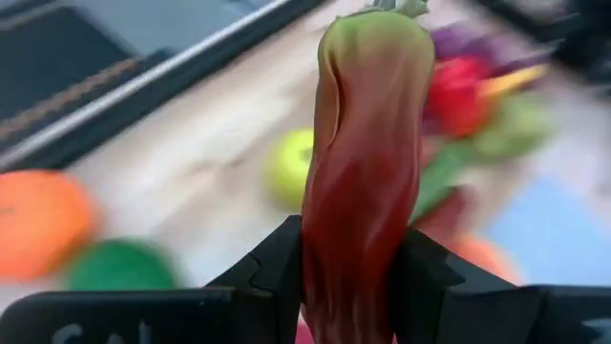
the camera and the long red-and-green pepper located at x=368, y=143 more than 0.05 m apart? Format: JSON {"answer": true}
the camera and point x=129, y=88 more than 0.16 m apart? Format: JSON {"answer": true}
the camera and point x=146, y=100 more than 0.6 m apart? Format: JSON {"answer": false}
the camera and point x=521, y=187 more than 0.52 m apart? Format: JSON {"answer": false}
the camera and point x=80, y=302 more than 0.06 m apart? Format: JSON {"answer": false}
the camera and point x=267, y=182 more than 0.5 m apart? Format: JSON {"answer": false}
